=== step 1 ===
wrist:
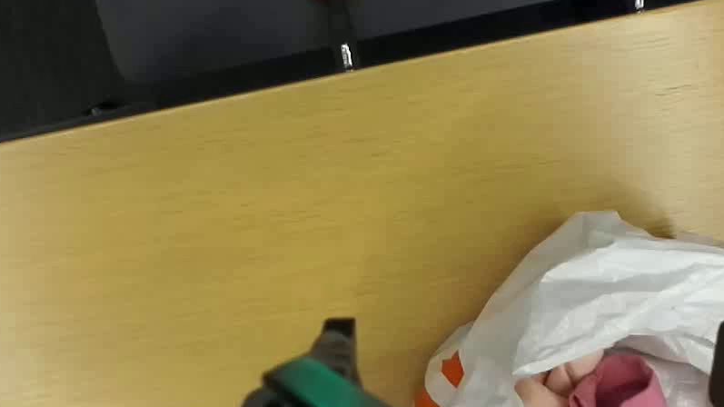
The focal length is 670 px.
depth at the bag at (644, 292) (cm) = 35.4
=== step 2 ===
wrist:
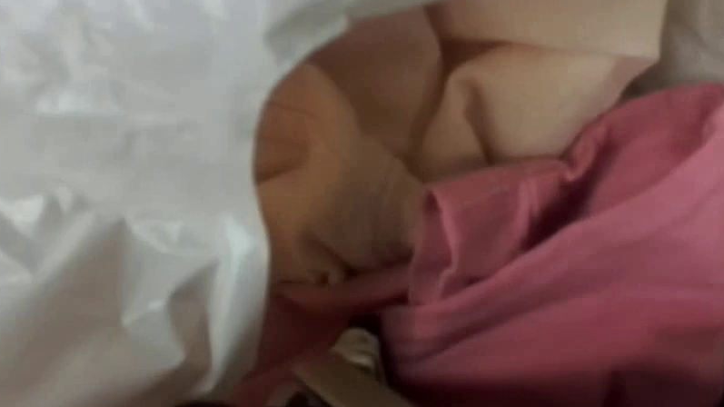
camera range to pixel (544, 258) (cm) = 11.7
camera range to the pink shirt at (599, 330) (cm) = 11.7
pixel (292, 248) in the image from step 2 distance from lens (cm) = 13.7
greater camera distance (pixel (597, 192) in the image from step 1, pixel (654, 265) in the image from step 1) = pixel (597, 192) in the image from step 1
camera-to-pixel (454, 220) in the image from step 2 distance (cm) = 11.8
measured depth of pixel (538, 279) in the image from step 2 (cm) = 11.8
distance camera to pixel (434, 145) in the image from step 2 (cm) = 13.8
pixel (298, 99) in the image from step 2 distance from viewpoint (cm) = 13.2
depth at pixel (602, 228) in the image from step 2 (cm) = 11.6
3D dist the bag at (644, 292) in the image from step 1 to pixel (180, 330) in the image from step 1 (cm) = 30.1
